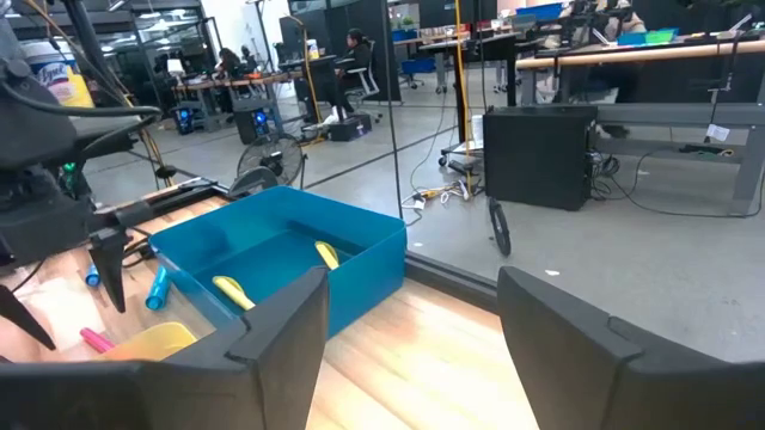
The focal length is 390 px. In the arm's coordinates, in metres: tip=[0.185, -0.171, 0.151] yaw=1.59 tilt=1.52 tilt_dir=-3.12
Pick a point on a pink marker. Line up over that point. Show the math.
Pink marker: pixel (97, 341)
Going straight down, the gripper lands: below the picture
Gap right in the picture: about -0.315 m
Gap up in the picture: about 0.211 m
Picture right, in the arm's axes = (cos(yaw), sin(yaw)) = (cos(1.59), sin(1.59)) = (-0.019, 1.000)
Picture up, in the arm's axes = (-sin(yaw), cos(yaw)) = (-1.000, -0.019)
Move = gap right * picture right + gap up * picture up = -0.315 * (-0.019, 1.000) + 0.211 * (-1.000, -0.019) = (-0.205, -0.319) m
Goal = tip + move = (0.185, -0.171) + (-0.205, -0.319) = (-0.020, -0.490) m
Distance to move = sqrt((-0.205)^2 + (-0.319)^2) = 0.379 m
Lined up before moving (within 0.02 m)? 0.379 >= 0.02, so no
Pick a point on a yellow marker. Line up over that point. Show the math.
Yellow marker: pixel (224, 282)
Going straight down, the gripper lands: below the picture
Gap right in the picture: about -0.203 m
Gap up in the picture: about 0.274 m
Picture right, in the arm's axes = (cos(yaw), sin(yaw)) = (cos(1.59), sin(1.59)) = (-0.019, 1.000)
Picture up, in the arm's axes = (-sin(yaw), cos(yaw)) = (-1.000, -0.019)
Move = gap right * picture right + gap up * picture up = -0.203 * (-0.019, 1.000) + 0.274 * (-1.000, -0.019) = (-0.270, -0.208) m
Goal = tip + move = (0.185, -0.171) + (-0.270, -0.208) = (-0.085, -0.379) m
Distance to move = sqrt((-0.270)^2 + (-0.208)^2) = 0.341 m
Lined up before moving (within 0.02 m)? 0.341 >= 0.02, so no
